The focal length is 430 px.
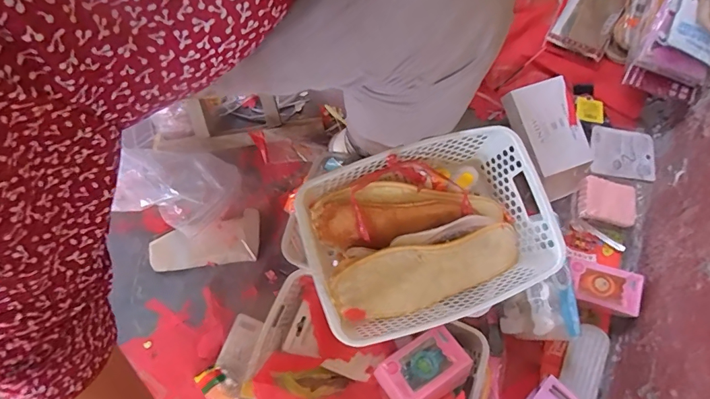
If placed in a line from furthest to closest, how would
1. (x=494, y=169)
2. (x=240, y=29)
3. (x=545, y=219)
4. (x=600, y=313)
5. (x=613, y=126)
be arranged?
(x=613, y=126), (x=600, y=313), (x=494, y=169), (x=545, y=219), (x=240, y=29)

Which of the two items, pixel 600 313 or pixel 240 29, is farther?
pixel 600 313

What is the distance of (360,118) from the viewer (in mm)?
474

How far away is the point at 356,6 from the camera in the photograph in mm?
310

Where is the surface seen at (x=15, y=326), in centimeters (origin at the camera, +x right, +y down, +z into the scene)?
(-21.7, 8.1, 27.4)

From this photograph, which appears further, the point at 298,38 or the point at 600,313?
the point at 600,313

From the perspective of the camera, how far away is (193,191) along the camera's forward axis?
0.686 metres

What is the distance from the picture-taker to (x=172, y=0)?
22.7cm

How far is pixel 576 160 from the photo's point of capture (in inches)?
27.02

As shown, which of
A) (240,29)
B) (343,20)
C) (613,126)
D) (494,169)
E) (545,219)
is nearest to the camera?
(240,29)

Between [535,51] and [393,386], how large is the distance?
658mm

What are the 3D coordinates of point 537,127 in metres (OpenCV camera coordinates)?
(0.295, -0.117, 0.691)

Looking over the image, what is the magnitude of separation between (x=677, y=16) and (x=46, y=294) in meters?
0.883

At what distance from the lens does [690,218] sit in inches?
24.40

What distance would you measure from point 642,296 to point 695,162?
0.220 metres

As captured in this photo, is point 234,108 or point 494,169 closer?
point 494,169

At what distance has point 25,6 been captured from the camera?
0.579 feet

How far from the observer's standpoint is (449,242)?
1.744 feet

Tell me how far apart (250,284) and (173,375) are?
0.175 m

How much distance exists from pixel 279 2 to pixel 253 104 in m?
0.540

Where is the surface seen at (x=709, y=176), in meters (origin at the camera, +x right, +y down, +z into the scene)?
(0.503, -0.032, 0.607)

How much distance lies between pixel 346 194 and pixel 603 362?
1.606 ft

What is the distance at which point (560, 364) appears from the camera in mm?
661
